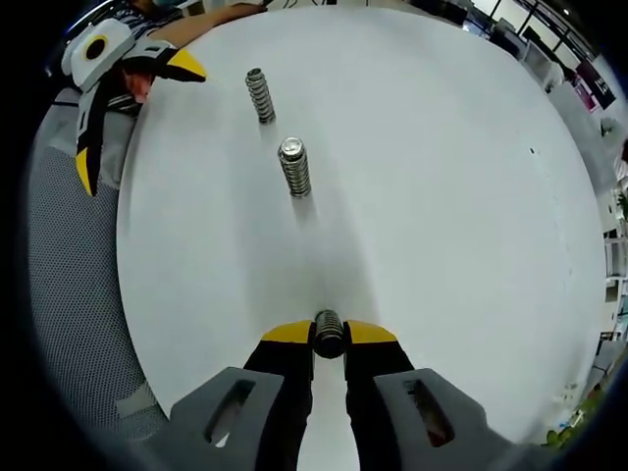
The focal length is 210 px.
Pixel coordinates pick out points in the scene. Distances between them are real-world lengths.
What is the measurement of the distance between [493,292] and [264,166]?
236 mm

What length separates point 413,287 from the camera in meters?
0.141

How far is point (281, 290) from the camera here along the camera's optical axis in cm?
14.0

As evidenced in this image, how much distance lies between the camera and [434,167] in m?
0.164

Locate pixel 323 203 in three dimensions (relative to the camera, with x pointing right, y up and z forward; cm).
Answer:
(0.1, 2.2, 15.4)

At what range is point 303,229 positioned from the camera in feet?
0.492

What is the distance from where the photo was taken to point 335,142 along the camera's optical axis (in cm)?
16.7

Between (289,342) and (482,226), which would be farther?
(482,226)

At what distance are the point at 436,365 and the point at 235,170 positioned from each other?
23.5 centimetres

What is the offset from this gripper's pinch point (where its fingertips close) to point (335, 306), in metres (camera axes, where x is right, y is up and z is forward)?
(0.005, 0.011, 0.013)

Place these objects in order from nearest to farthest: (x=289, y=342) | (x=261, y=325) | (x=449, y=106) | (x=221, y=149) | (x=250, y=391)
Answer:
(x=250, y=391) < (x=289, y=342) < (x=261, y=325) < (x=221, y=149) < (x=449, y=106)

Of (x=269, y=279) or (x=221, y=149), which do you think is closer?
(x=269, y=279)

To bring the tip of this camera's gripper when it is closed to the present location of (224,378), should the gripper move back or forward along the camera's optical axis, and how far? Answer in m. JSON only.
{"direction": "back", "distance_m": 0.075}

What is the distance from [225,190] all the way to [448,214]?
190 mm

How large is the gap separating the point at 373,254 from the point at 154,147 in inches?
10.27

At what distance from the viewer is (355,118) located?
0.174 m

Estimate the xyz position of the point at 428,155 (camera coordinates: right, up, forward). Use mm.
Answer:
(100, 73, 167)

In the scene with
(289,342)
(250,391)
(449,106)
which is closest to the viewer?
(250,391)

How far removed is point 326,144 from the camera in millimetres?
166

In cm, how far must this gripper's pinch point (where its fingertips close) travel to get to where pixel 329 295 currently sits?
2.4

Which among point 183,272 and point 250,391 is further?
point 183,272

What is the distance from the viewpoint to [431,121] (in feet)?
0.582

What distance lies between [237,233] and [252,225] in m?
0.013

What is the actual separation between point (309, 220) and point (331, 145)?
69mm

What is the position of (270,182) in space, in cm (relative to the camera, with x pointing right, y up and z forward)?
(-4.0, 4.1, 15.8)

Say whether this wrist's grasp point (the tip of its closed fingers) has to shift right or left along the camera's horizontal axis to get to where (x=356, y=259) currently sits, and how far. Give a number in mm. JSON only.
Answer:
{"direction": "right", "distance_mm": 21}

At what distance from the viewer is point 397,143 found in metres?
0.168
